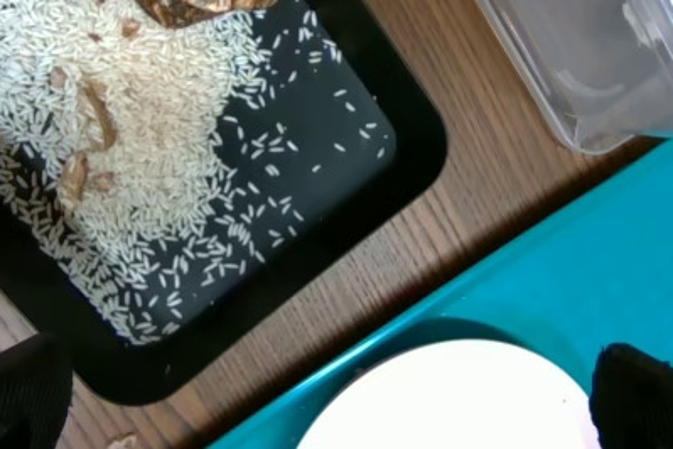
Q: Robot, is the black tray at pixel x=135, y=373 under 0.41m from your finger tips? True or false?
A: True
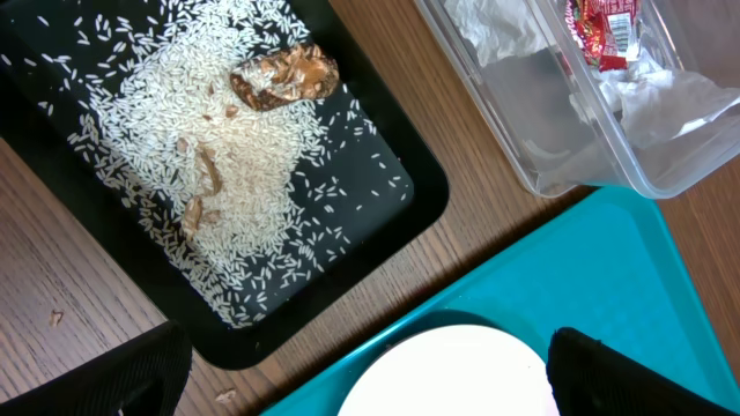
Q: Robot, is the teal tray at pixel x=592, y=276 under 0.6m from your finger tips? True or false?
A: True
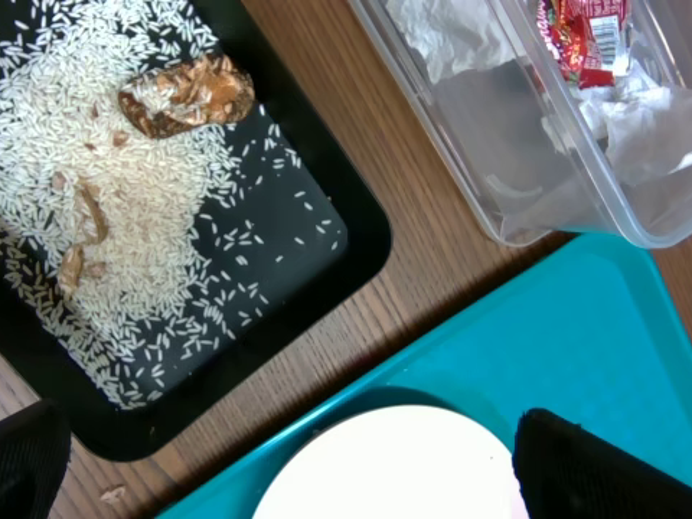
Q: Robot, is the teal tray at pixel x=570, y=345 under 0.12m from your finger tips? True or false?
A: False
